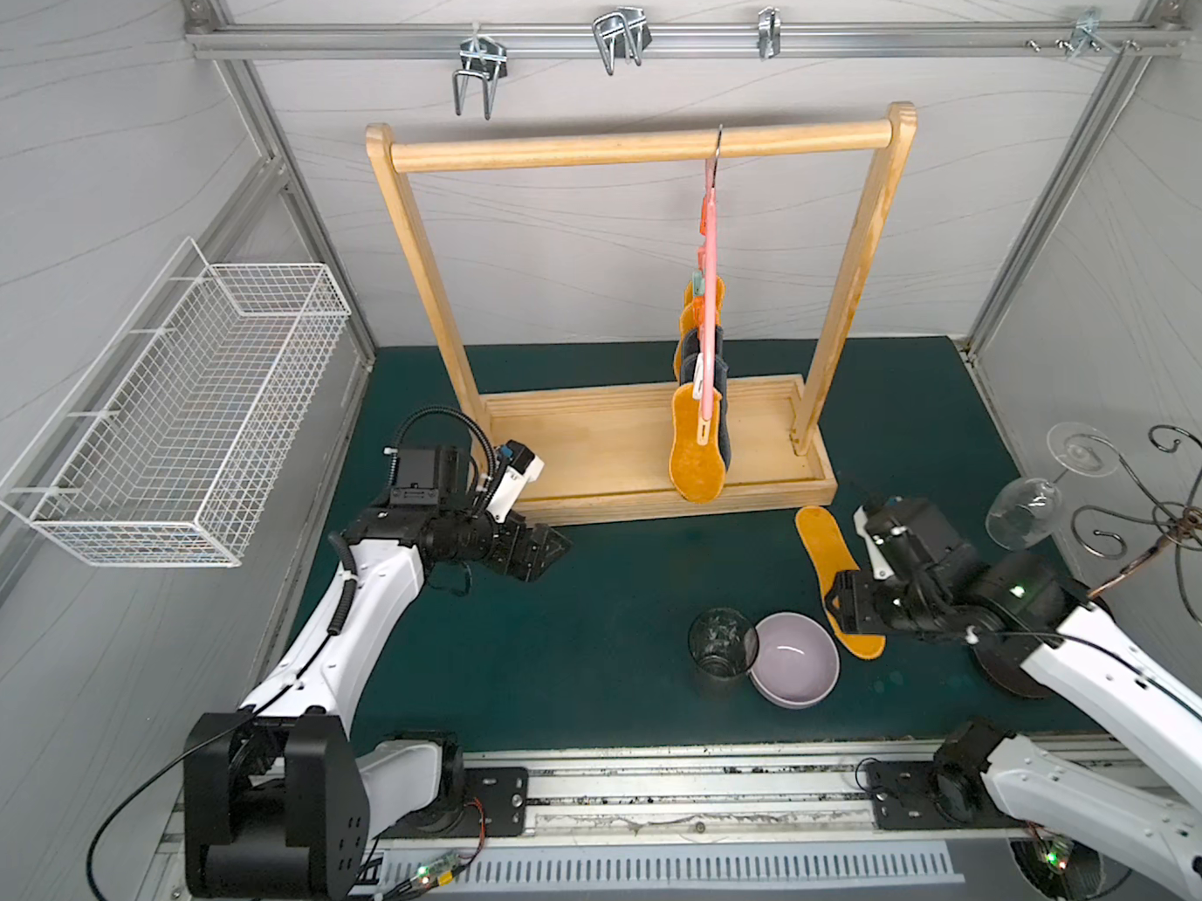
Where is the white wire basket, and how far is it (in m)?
(232, 361), 0.776 m
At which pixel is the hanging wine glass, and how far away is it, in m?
(1081, 449), 0.680 m
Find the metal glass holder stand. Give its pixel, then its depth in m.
(1188, 526), 0.631 m
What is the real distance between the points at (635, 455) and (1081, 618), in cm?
72.2
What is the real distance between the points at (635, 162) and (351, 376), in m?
0.824
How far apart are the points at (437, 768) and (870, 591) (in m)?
0.480
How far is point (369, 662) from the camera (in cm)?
50.0
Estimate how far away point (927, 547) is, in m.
0.565
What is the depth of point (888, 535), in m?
0.591
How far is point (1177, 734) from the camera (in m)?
0.439
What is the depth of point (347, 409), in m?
1.201
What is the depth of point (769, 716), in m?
0.806
